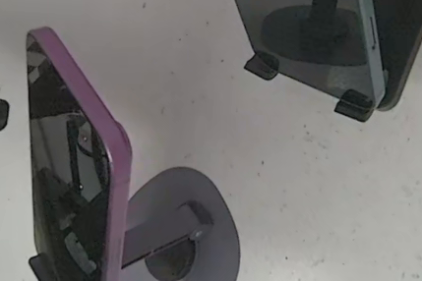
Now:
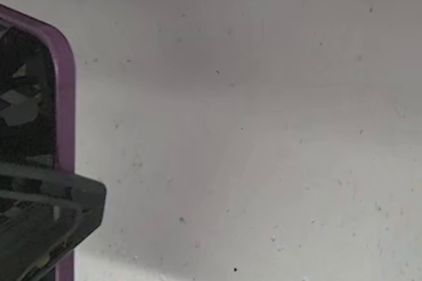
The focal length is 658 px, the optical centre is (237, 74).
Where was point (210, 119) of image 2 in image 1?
out of view
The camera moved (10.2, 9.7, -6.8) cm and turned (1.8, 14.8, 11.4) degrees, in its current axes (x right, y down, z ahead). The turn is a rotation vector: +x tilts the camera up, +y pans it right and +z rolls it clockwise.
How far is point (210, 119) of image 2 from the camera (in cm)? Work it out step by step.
In image 1: out of view, so can't triangulate
Depth by eye: about 35.7 cm
